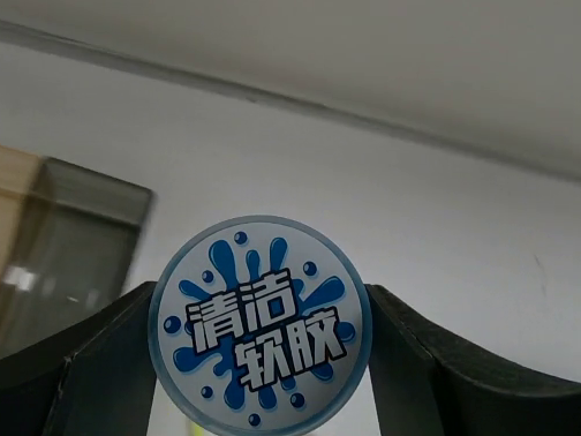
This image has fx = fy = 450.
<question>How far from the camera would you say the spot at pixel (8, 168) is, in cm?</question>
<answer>30.0 centimetres</answer>
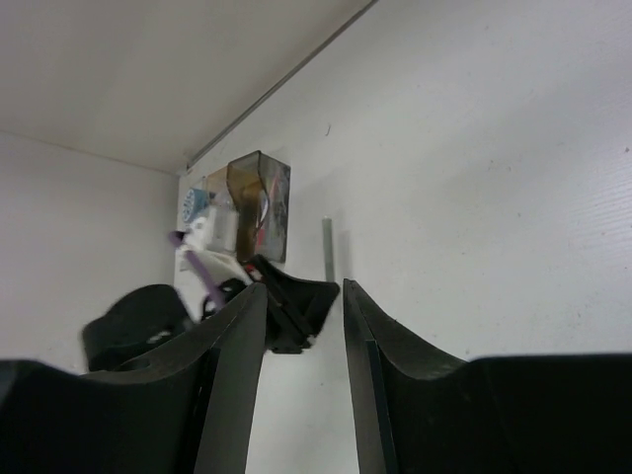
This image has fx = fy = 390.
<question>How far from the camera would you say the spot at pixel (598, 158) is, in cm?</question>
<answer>30.0 centimetres</answer>
